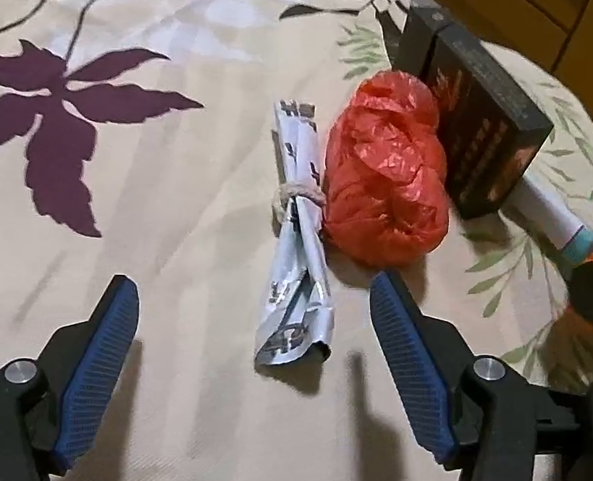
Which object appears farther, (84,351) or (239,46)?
(239,46)

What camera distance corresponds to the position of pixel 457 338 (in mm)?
94

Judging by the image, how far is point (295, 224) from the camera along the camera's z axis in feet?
0.492

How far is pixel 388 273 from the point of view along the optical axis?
0.116 m

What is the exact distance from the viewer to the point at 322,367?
13.5 cm

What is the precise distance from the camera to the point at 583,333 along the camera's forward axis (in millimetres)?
155

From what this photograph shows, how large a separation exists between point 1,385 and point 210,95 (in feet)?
0.528

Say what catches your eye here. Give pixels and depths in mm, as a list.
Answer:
- tied white paper roll (297, 242): 146 mm
- crumpled red plastic bag (384, 170): 137 mm

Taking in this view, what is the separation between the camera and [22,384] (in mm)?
69

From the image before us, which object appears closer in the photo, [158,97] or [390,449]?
[390,449]

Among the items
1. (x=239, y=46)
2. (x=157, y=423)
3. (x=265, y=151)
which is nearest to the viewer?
(x=157, y=423)

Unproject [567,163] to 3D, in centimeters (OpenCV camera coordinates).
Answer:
(15.4, -3.7, 21.5)

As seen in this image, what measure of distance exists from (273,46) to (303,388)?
18.1 cm

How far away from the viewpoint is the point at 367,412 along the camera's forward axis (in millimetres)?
129

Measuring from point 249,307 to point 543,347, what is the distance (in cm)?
11.3

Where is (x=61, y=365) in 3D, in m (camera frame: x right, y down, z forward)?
(-0.046, 0.027, 0.078)

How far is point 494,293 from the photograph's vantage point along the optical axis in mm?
163

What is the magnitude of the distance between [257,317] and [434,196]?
68 millimetres
